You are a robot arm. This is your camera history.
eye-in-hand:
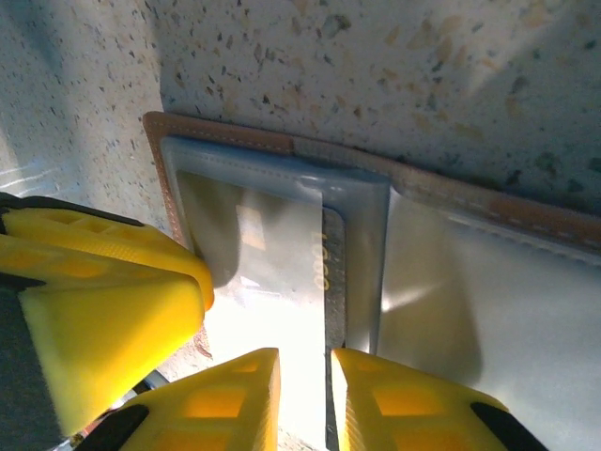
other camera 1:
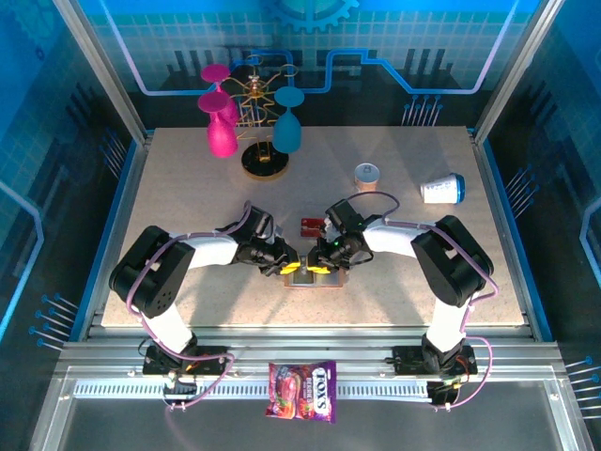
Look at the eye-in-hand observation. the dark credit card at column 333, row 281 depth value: 9.0 centimetres.
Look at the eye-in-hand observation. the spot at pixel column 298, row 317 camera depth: 10.5 centimetres.
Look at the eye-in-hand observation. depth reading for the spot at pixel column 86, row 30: 12.1 centimetres.
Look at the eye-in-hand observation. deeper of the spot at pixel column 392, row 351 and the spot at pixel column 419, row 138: The spot at pixel column 392, row 351.
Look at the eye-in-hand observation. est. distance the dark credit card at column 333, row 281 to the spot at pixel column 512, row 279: 3.9 centimetres.
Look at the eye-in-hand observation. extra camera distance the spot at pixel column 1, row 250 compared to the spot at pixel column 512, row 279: 2.1 centimetres.
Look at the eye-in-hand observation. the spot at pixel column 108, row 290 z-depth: 8.1 centimetres.
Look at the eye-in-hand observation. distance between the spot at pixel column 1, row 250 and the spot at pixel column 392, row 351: 9.6 centimetres.
